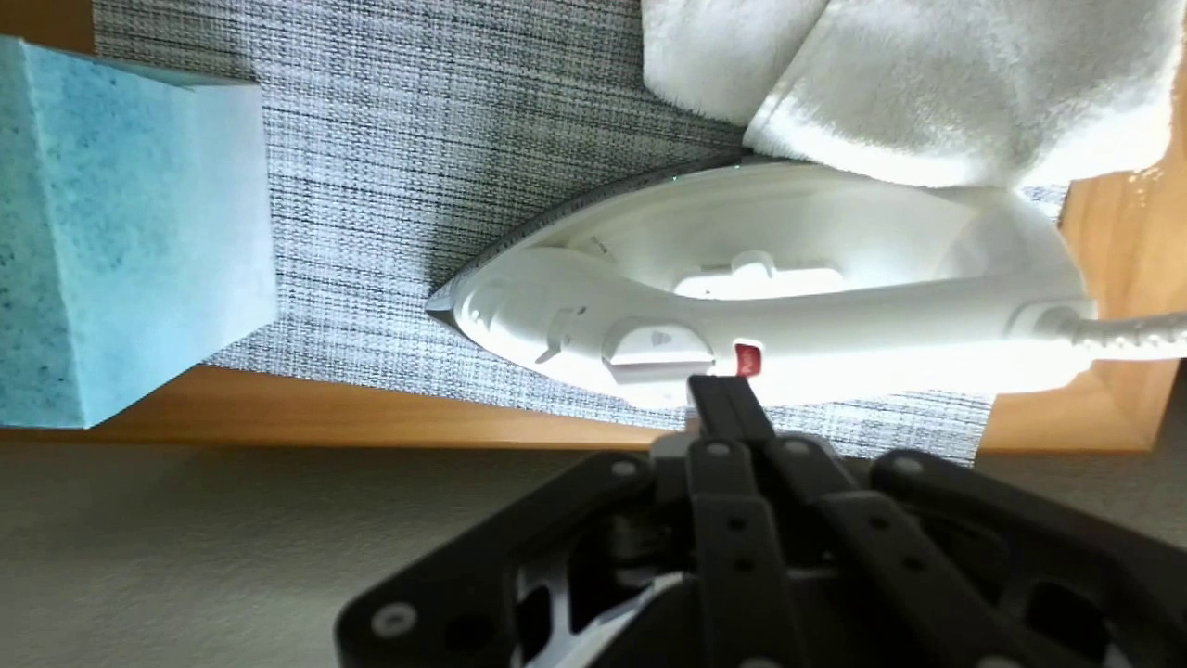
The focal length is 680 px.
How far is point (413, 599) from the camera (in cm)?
8.9
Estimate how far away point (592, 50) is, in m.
0.298
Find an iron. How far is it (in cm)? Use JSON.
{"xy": [881, 319], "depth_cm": 20.9}
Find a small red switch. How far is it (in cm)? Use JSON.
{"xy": [747, 359], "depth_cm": 20.5}
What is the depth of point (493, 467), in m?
0.367
